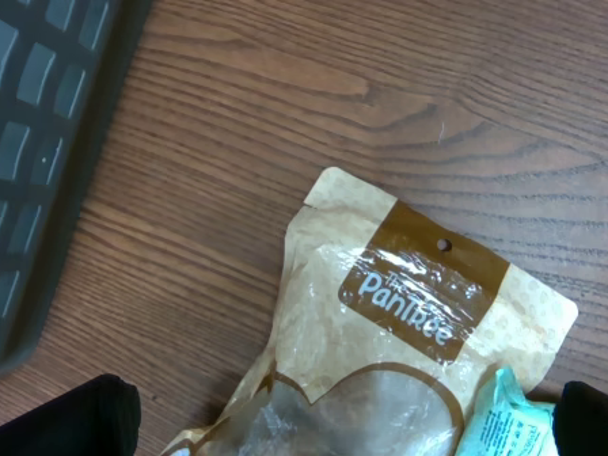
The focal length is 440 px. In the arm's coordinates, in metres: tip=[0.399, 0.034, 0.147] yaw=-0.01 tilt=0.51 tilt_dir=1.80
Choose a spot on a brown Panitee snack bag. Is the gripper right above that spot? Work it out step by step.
Brown Panitee snack bag: at (409, 312)
Where the gripper would land: (373, 322)
Error right in the image ≈ 0.018 m
Error up in the image ≈ 0.005 m
Image right, in the arm's axes = (cos(yaw), sin(yaw)) = (cos(-0.01), sin(-0.01)) = (1.000, -0.010)
Image up, in the arm's axes = (-sin(yaw), cos(yaw)) = (0.010, 1.000)
Move = error right · image right + error up · image up = 0.018 · (1.000, -0.010) + 0.005 · (0.010, 1.000) = (0.018, 0.005) m
New position = tip + move = (0.399, 0.034) + (0.018, 0.005) = (0.417, 0.039) m
Length of the move = √(0.018² + 0.005²) = 0.019 m
Lined up (within 0.02 m)? 0.019 < 0.02, so yes
